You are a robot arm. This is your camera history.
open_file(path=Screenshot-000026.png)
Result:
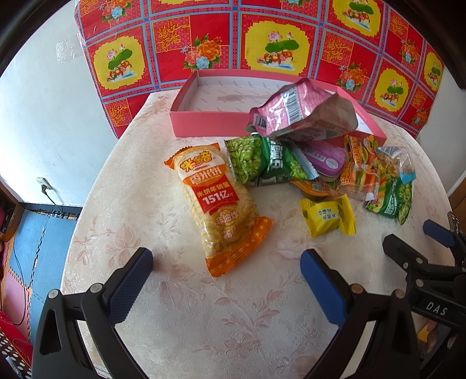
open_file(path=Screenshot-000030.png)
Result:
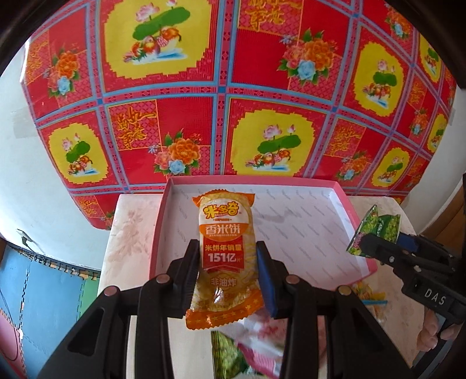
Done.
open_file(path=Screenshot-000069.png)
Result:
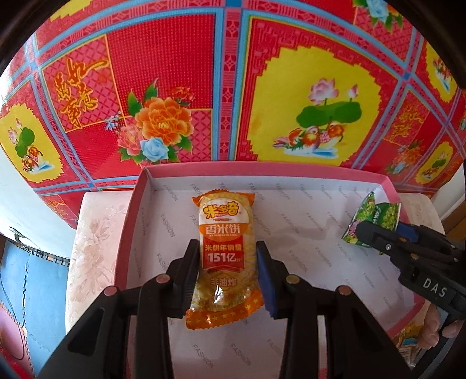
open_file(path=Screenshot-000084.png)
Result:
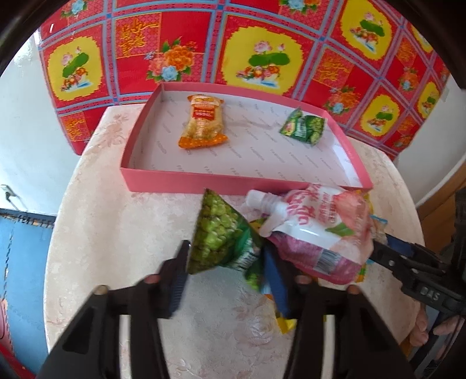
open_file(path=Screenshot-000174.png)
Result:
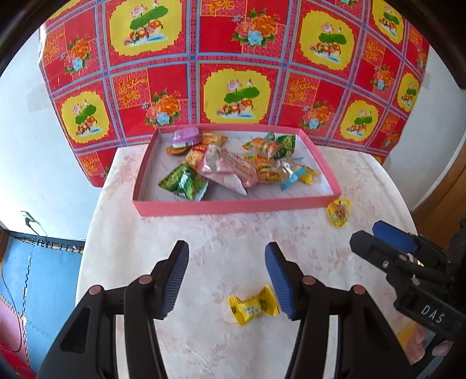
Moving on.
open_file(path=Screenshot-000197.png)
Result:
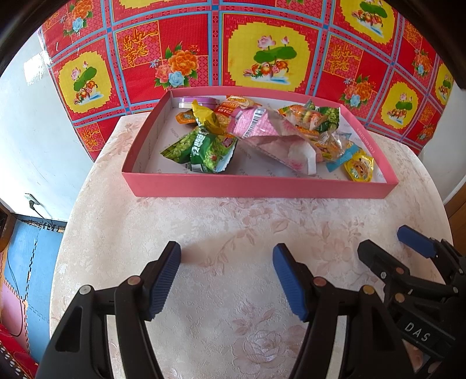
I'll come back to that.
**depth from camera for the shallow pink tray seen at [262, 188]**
about 13.8 centimetres

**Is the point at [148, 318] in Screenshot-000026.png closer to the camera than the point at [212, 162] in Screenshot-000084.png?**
yes

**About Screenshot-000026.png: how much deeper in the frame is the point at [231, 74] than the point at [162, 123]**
about 5.8 centimetres

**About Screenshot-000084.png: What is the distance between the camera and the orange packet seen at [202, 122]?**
about 18.2 centimetres

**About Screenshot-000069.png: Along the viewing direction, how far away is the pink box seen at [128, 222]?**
about 11.5 centimetres

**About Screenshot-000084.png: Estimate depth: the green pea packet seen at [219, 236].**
about 10.7 centimetres

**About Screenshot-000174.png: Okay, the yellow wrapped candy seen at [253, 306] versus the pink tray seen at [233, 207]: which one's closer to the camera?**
the yellow wrapped candy

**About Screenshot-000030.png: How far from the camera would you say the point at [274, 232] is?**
about 23.3 centimetres

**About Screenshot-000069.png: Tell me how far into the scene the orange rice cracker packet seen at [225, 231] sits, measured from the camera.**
about 11.4 centimetres

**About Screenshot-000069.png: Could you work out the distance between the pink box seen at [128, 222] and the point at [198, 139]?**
about 8.0 centimetres

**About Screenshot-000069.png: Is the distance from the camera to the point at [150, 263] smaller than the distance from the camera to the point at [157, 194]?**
yes

